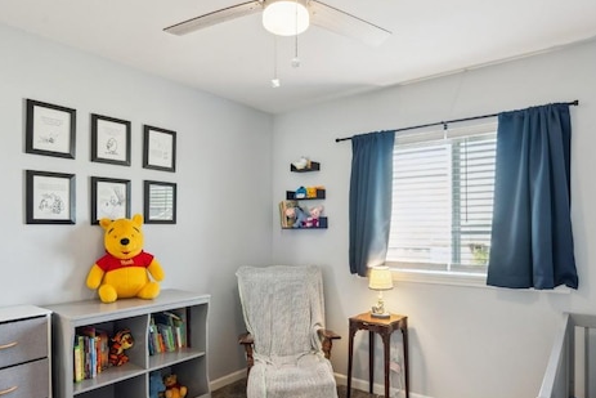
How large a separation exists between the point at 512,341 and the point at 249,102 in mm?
2826

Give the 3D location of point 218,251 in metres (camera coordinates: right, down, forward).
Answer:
(-0.67, 0.46, 3.48)

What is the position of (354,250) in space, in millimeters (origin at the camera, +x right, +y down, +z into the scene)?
(465, 422, 3264)

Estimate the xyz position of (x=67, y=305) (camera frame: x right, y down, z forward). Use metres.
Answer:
(-1.36, 0.64, 2.43)

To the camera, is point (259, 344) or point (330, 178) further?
point (330, 178)

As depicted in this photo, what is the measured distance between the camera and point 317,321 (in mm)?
3119

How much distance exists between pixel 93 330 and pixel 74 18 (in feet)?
5.71

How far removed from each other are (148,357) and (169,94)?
74.9 inches

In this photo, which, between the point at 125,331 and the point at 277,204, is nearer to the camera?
the point at 125,331

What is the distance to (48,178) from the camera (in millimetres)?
2495

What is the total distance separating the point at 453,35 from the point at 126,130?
7.23 ft

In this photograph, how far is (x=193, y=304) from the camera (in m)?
2.71

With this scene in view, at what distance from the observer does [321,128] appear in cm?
368

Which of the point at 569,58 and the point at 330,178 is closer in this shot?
the point at 569,58

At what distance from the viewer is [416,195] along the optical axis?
3126mm

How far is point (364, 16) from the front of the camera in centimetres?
220

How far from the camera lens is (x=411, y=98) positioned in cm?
316

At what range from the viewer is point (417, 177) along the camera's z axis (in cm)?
313

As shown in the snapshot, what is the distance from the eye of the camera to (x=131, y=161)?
296 cm

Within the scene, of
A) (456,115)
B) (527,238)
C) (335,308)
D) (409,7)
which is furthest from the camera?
(335,308)

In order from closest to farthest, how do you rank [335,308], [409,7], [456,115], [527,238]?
[409,7], [527,238], [456,115], [335,308]

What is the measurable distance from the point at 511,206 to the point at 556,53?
3.23 ft

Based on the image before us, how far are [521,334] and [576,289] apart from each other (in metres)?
0.45
